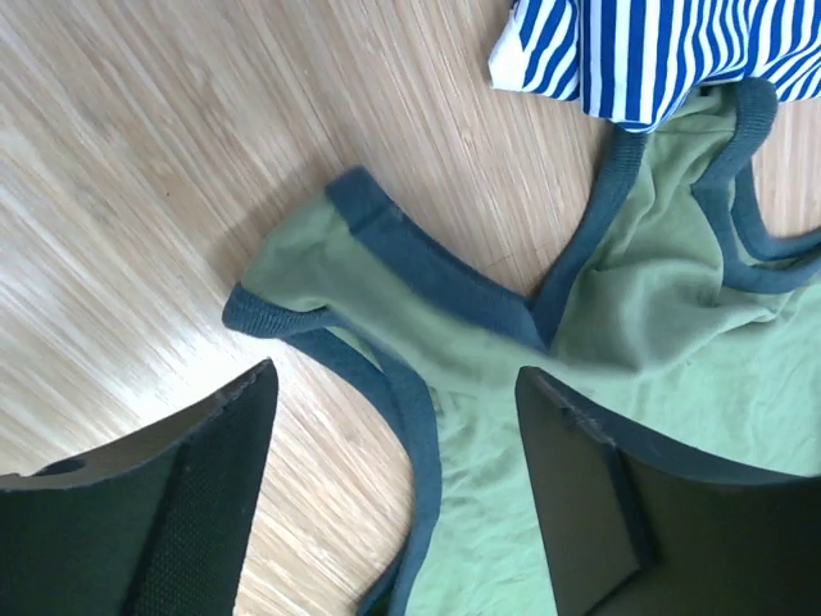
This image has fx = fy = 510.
Q: Measured only along the gripper's pointing direction, how far away from the fingertips is the cloth at 631,58?
A: 10.7 cm
Q: What lateral offset do the fingertips have to make up to be aligned with the cloth at 631,58?
A: right: 8.5 cm
